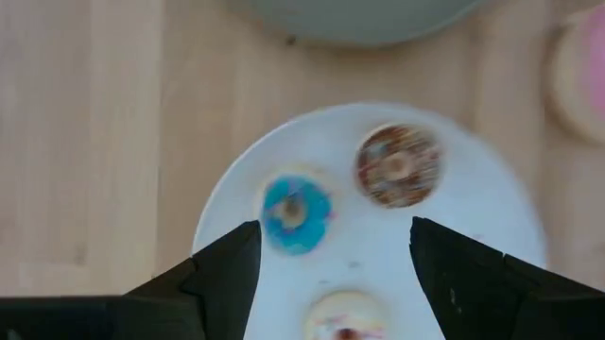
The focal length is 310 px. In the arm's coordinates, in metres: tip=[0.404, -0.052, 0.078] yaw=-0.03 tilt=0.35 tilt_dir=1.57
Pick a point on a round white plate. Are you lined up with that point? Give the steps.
Round white plate: at (477, 203)
Where the gripper would land: (324, 206)
Error right in the image ≈ 0.091 m
Error up in the image ≈ 0.000 m
Image right, in the arm's axes = (cos(yaw), sin(yaw)) = (cos(-0.03), sin(-0.03)) = (1.000, -0.030)
Image up, in the arm's axes = (-sin(yaw), cos(yaw)) = (0.030, 1.000)
Move = error right × image right + error up × image up = 0.091 × (1.000, -0.030) + 0.000 × (0.030, 1.000) = (0.091, -0.003) m
New position = tip + move = (0.404, -0.052) + (0.091, -0.003) = (0.495, -0.055) m
Length of the move = √(0.091² + (-0.003)²) = 0.091 m
Lined up (within 0.02 m)? 0.091 ≥ 0.02, so no
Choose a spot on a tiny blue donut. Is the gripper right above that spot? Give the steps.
Tiny blue donut: at (297, 213)
Where the gripper would land: (324, 206)
Error right in the image ≈ -0.016 m
Error up in the image ≈ -0.004 m
Image right, in the arm's axes = (cos(yaw), sin(yaw)) = (cos(-0.03), sin(-0.03)) = (1.000, -0.030)
Image up, in the arm's axes = (-sin(yaw), cos(yaw)) = (0.030, 1.000)
Move = error right × image right + error up × image up = -0.016 × (1.000, -0.030) + (-0.004) × (0.030, 1.000) = (-0.016, -0.004) m
New position = tip + move = (0.404, -0.052) + (-0.016, -0.004) = (0.388, -0.056) m
Length of the move = √((-0.016)² + (-0.004)²) = 0.016 m
Lined up (within 0.02 m)? 0.016 < 0.02, so yes
